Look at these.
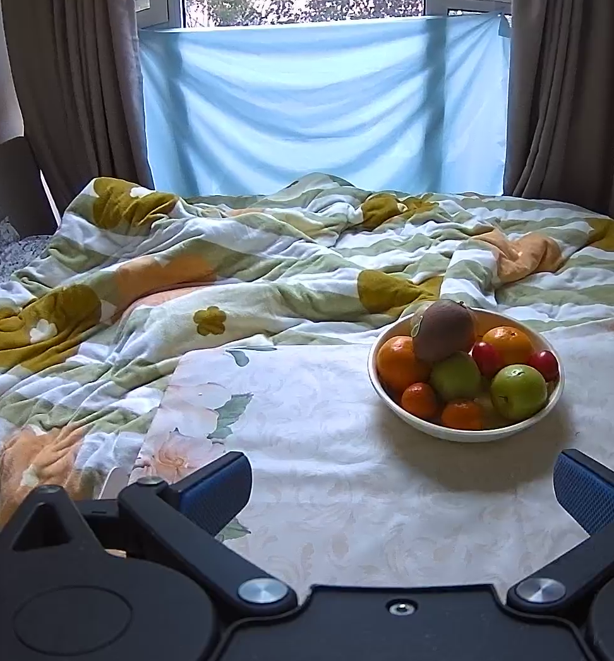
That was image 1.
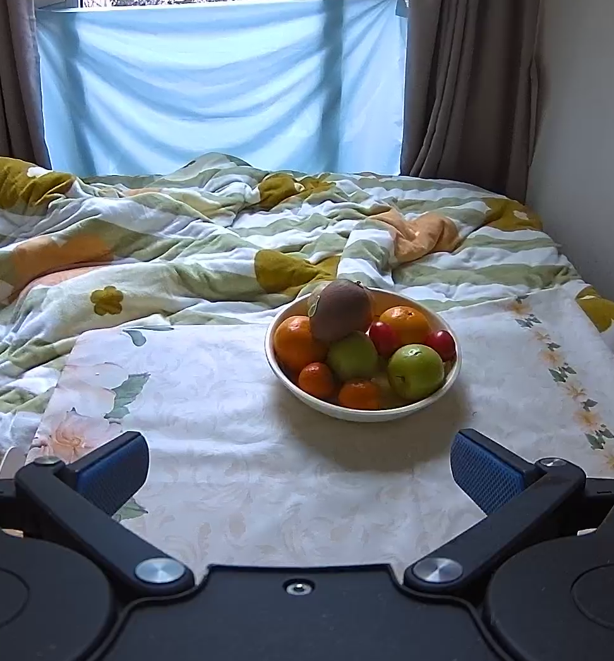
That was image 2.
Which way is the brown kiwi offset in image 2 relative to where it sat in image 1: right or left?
left

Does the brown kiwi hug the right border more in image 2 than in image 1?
no

